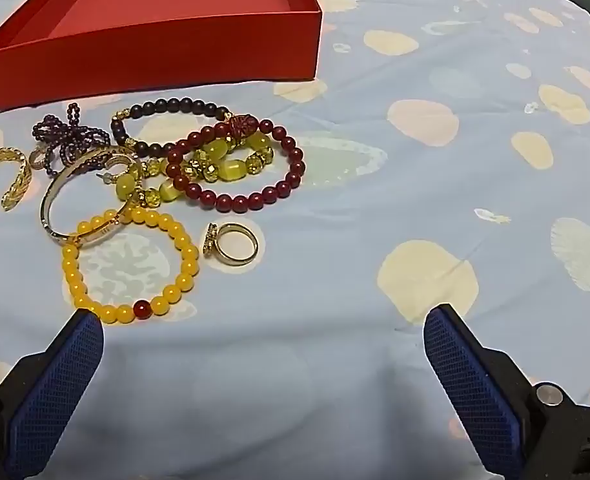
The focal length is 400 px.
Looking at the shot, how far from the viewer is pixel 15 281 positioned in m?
0.16

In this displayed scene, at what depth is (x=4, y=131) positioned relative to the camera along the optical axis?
0.708 feet

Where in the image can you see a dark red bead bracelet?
(238, 168)

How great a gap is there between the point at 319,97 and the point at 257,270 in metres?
0.13

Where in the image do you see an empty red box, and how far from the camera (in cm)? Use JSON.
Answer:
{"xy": [159, 52], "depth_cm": 21.8}

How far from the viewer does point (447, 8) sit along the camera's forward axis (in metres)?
0.35

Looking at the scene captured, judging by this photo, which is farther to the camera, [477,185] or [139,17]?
[139,17]

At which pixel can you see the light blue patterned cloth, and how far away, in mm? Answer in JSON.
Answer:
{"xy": [489, 168], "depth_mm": 214}

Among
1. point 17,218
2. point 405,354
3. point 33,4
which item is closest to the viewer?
point 405,354

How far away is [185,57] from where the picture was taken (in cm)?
22.5

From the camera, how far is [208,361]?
0.479 feet

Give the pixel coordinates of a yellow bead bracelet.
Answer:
[129,268]

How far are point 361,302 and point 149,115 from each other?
16.8 cm

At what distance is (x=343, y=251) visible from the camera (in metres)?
0.18

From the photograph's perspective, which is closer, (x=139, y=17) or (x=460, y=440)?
(x=460, y=440)

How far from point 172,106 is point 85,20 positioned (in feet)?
0.66

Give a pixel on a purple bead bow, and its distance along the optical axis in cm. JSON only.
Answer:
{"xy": [67, 138], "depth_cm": 20.3}

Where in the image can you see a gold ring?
[233,245]

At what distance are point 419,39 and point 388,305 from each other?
0.825ft

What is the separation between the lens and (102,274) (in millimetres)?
164

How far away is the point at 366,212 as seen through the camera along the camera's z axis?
0.628 feet

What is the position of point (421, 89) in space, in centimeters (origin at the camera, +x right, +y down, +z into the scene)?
(8.9, -10.2, 25.4)

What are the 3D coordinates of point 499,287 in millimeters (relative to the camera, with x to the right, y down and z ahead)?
(96, 24, 169)
